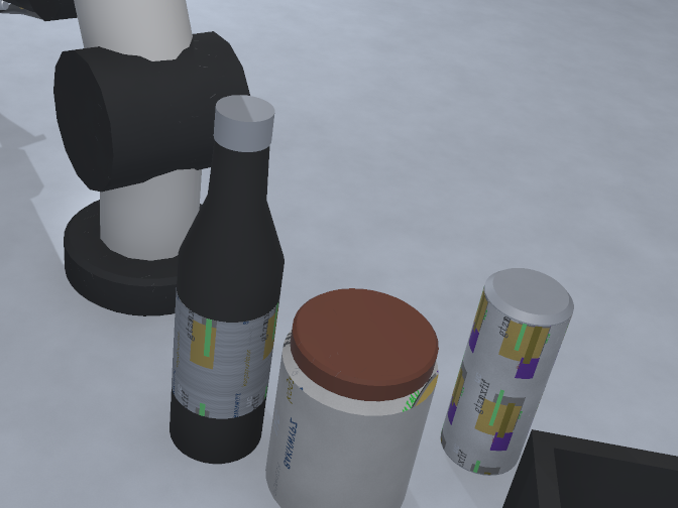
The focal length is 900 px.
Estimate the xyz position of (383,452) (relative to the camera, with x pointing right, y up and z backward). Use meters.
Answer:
(0.024, -0.108, -0.491)

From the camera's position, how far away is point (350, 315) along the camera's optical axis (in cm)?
50.5

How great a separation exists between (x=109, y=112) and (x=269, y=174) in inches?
11.98

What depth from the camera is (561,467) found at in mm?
519

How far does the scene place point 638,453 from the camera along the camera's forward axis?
518 mm

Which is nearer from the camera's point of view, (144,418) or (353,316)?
(353,316)

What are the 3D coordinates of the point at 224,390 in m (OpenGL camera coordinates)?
(-0.067, -0.080, -0.527)

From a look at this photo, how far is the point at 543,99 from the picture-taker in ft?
3.617

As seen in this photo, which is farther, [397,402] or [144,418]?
[144,418]

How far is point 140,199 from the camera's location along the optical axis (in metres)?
0.637

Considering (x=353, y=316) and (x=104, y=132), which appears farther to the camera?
(x=104, y=132)

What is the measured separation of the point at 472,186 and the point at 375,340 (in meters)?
0.438

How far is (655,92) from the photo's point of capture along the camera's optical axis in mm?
1171

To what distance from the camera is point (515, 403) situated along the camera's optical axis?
21.52 inches

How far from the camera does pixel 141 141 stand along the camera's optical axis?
0.587 m

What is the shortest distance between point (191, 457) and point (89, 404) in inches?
3.16

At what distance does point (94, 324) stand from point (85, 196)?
0.175 meters

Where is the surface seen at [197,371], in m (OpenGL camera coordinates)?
(-0.082, -0.068, -0.522)

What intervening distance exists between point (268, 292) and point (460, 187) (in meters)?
0.434

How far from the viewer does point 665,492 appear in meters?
0.522

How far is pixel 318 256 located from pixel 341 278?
34 millimetres
